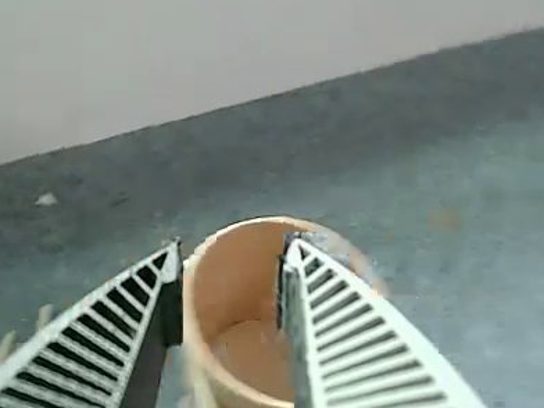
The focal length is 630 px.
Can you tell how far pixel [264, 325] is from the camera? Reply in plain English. From the viewpoint of this photo, pixel [264, 325] is 31 centimetres away.
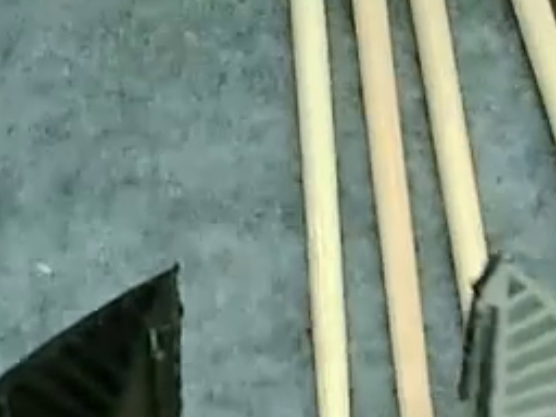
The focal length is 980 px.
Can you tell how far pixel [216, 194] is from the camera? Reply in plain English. From the viewpoint of this photo, pixel [216, 194] is 17 centimetres away.
